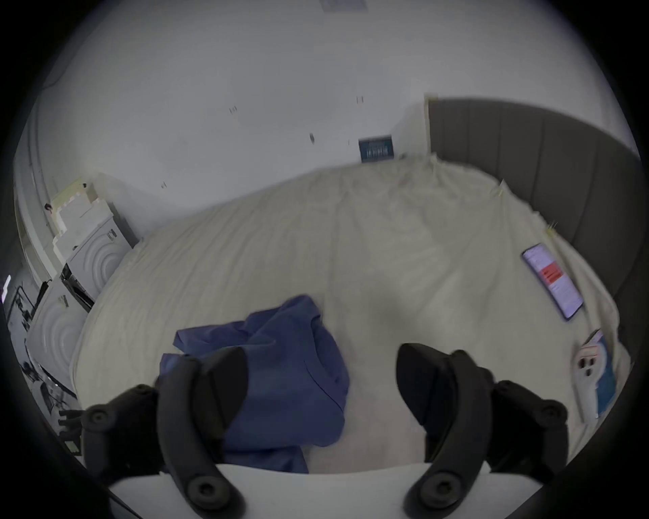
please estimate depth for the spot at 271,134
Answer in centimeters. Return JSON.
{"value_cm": 80.2}
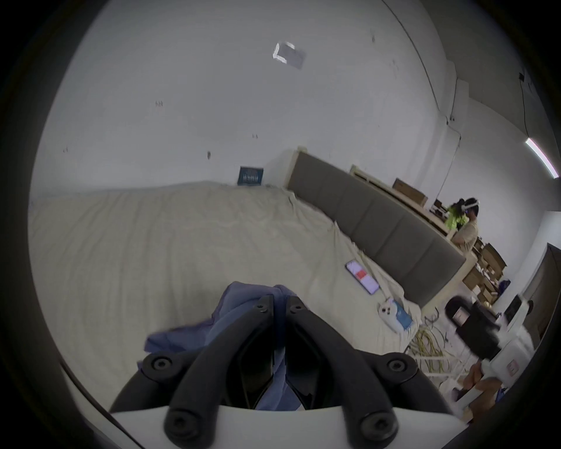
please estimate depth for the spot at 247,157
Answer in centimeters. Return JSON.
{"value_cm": 101.9}
